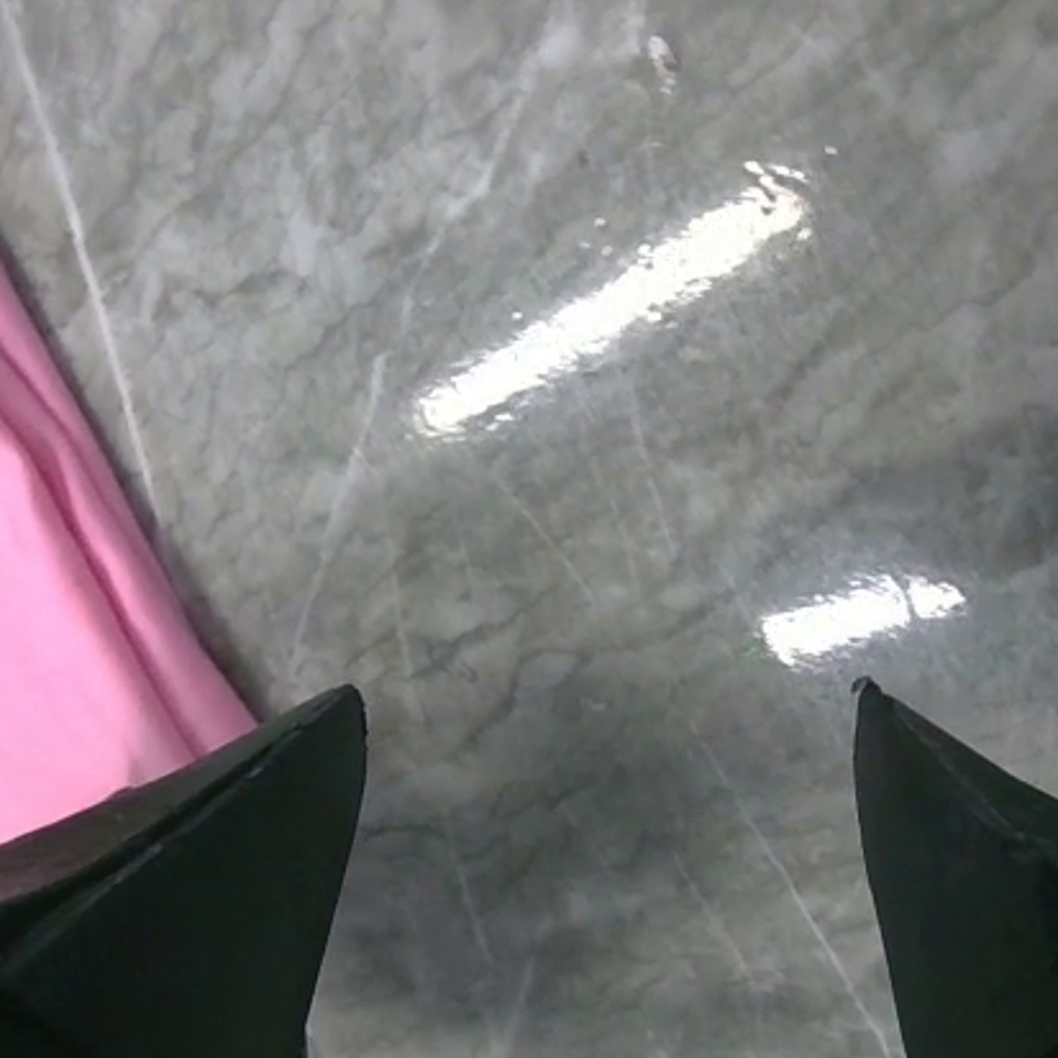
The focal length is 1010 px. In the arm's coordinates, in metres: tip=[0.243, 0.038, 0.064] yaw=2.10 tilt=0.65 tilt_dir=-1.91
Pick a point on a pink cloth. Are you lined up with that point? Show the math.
Pink cloth: pixel (8, 667)
Where the gripper would land if lowered vertically: (743, 588)
Gap right in the picture: about -0.205 m
Gap up in the picture: about -0.052 m
Picture right, in the arm's axes = (cos(yaw), sin(yaw)) = (cos(2.10), sin(2.10)) = (-0.505, 0.863)
Picture up, in the arm's axes = (-sin(yaw), cos(yaw)) = (-0.863, -0.505)
Move = gap right * picture right + gap up * picture up = -0.205 * (-0.505, 0.863) + (-0.052) * (-0.863, -0.505) = (0.148, -0.151) m
Target = tip + move = (0.243, 0.038) + (0.148, -0.151) = (0.391, -0.113) m
Length of the move = sqrt(0.148^2 + (-0.151)^2) = 0.211 m
Lined up (within 0.02 m)? 0.211 >= 0.02, so no
